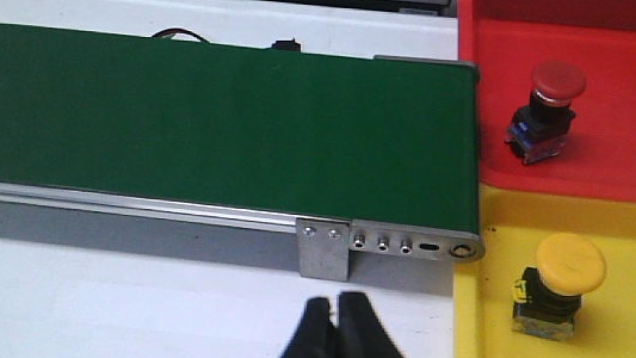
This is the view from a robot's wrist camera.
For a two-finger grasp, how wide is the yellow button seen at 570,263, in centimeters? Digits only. 3.6
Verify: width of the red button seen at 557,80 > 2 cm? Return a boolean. True
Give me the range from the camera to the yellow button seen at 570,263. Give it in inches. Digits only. 12.8
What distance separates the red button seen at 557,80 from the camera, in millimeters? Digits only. 414
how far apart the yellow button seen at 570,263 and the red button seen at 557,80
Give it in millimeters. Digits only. 147
